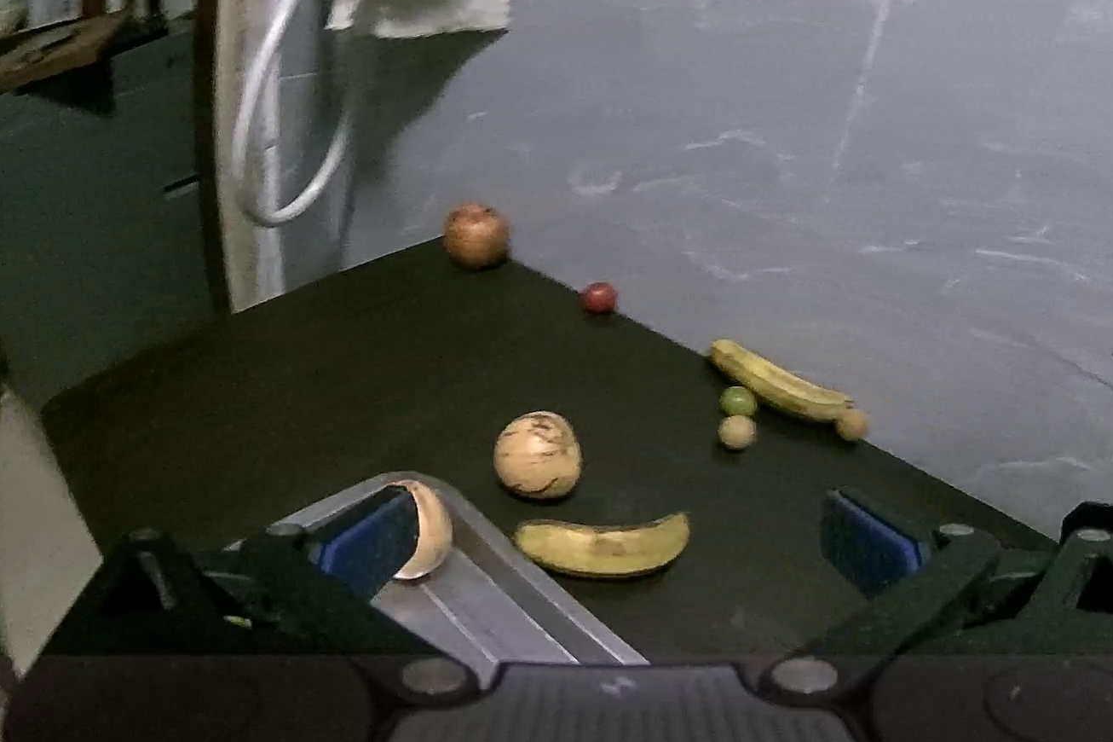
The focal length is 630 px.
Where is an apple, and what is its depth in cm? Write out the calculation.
Location: (477, 236)
Opposite edges: (442, 236), (509, 236)
Size in pixels = 509 - 442 = 67 px
True size: about 6.6 cm
Distance from the camera = focal length * true size / size in pixels = 630 * 6.6 / 67 = 62.1 cm
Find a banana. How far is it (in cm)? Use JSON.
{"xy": [605, 546], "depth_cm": 33.5}
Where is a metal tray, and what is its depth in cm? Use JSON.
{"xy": [486, 601], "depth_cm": 31.7}
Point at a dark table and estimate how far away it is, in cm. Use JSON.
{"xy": [341, 397], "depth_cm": 42.5}
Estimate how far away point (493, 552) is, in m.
0.33
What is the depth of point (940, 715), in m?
0.05
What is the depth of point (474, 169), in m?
0.64
